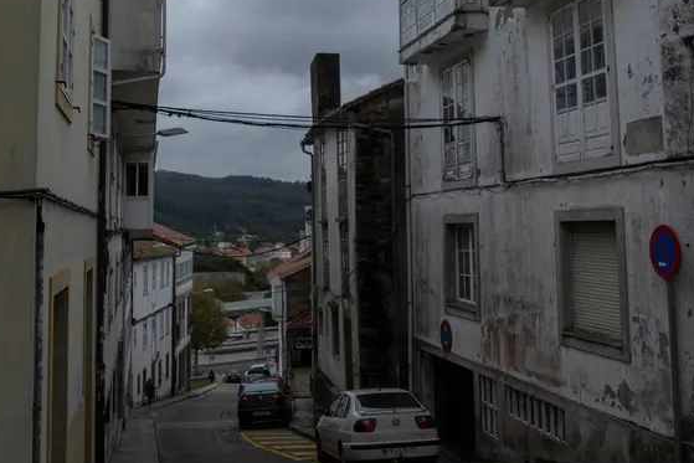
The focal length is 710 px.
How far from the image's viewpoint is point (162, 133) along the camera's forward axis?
14074mm

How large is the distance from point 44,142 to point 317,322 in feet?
72.5

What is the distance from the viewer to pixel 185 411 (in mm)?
32123

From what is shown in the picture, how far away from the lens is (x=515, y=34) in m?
11.4

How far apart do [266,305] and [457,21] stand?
67.0 meters

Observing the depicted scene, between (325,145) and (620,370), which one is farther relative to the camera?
(325,145)

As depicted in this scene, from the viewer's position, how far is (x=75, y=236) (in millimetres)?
7648

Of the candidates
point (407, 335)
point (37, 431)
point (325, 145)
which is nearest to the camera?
point (37, 431)

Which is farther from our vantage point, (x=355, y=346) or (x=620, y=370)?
(x=355, y=346)

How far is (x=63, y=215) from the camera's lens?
6.53 m

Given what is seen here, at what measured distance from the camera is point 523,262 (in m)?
11.2

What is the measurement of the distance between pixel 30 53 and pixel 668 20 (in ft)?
21.3

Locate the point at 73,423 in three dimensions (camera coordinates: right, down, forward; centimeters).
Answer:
(-307, 216, 803)

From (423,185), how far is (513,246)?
185 inches

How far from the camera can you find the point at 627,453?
8.52 meters

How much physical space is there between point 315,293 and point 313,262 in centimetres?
124

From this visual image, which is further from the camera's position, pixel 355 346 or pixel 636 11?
pixel 355 346

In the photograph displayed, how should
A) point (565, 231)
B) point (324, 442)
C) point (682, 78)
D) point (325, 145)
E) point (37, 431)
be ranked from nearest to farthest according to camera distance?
point (37, 431), point (682, 78), point (565, 231), point (324, 442), point (325, 145)

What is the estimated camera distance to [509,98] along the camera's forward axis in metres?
11.6

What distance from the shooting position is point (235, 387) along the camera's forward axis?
50.0 meters

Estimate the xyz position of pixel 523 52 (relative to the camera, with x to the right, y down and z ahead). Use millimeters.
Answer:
(2766, -2804, 11115)

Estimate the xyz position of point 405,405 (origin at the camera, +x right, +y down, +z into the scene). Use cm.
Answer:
(102, 302, 1234)

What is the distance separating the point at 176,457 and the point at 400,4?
11.9 metres
